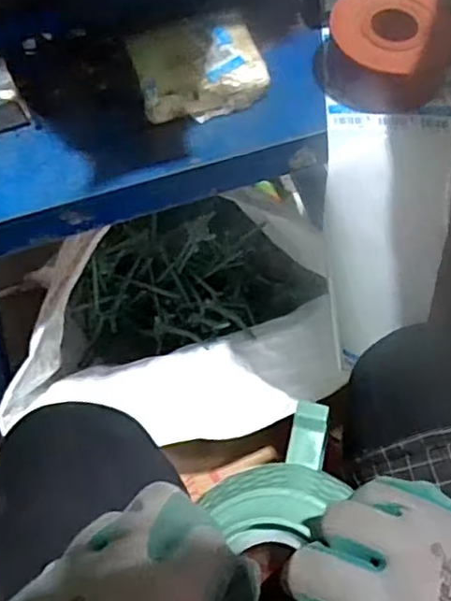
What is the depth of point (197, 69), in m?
0.473
